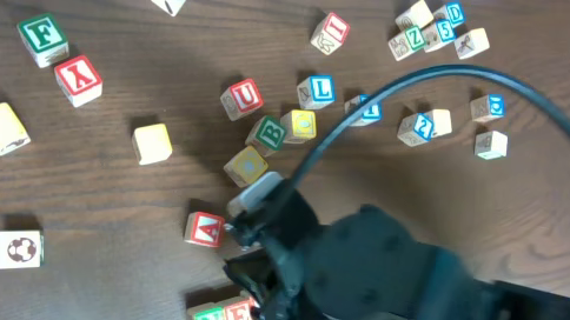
Assuming the lens faces south, is the blue-faced cube at pixel (x=486, y=107) west or east of the yellow cube at pixel (x=151, y=142)?
1. west
2. east
Answer:
1.
Which direction, left or right, in the image should the blue-faced cube at pixel (x=486, y=107) be carried to place it onto the yellow cube at pixel (x=151, y=142)?
1. left
2. right
Answer:
1.
If a robot cleared objects in order of distance from the camera, nearest first, would the yellow cube at pixel (x=151, y=142) be cleared before the blue-faced cube at pixel (x=486, y=107)?
1. yes
2. no
Answer:
1.
